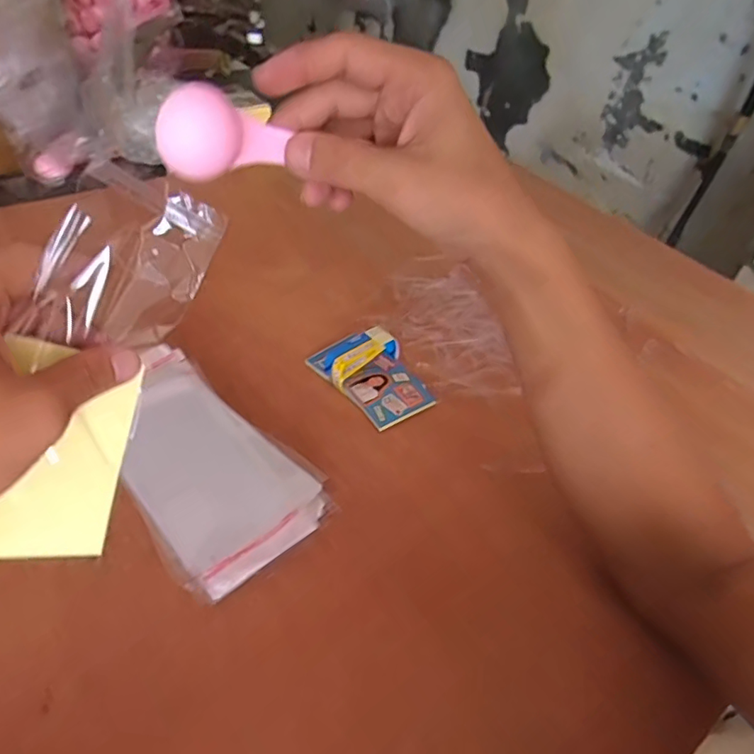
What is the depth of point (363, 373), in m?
0.438
